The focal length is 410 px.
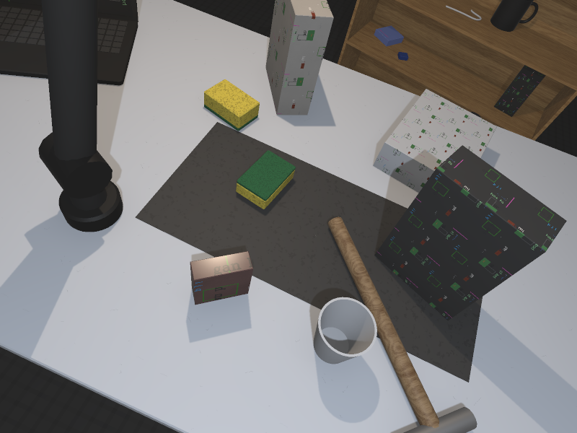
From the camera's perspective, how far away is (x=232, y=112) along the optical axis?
737mm

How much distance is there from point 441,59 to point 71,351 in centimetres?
161.4

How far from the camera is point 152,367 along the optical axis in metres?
0.511

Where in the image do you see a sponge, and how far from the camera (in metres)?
[265,179], 0.669 metres

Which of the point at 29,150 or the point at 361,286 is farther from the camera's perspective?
the point at 29,150

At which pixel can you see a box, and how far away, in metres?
(467, 234), 0.500 metres

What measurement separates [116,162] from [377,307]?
47.9cm

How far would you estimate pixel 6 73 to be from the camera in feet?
2.425

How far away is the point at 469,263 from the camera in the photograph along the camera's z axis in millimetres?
522

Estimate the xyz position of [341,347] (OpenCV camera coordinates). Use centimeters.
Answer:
(7.3, 18.1, 56.1)

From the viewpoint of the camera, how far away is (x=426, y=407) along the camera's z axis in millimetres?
514

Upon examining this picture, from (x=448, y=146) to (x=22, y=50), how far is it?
2.679ft

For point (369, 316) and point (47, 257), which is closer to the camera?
point (369, 316)

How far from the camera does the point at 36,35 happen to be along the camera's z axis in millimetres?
798

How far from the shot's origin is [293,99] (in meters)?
0.777

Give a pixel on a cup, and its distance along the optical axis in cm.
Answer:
[344,330], 57.0 cm

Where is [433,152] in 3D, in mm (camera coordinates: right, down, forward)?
(258, -114, 724)

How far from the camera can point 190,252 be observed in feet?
1.992

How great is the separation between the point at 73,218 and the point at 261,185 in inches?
10.94

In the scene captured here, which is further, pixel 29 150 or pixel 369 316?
pixel 29 150
